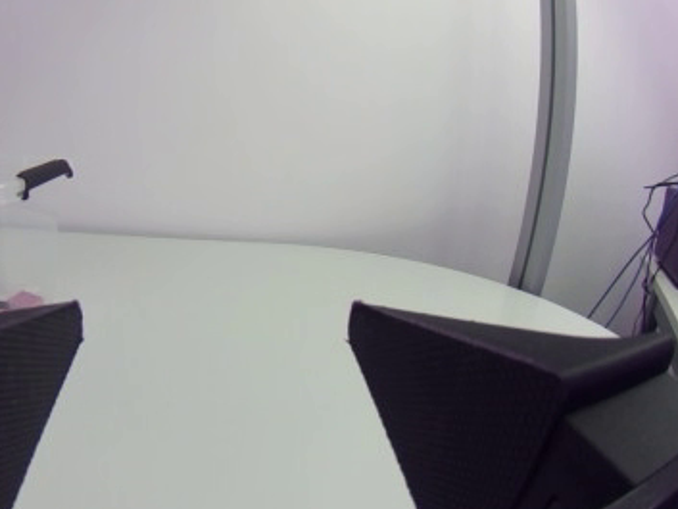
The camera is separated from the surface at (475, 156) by 89.3 cm.
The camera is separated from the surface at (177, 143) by 71.7 cm.
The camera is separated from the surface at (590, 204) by 101.4 cm.
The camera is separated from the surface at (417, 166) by 86.2 cm.
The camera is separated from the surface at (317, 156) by 79.8 cm.
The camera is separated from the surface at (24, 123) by 61.7 cm.
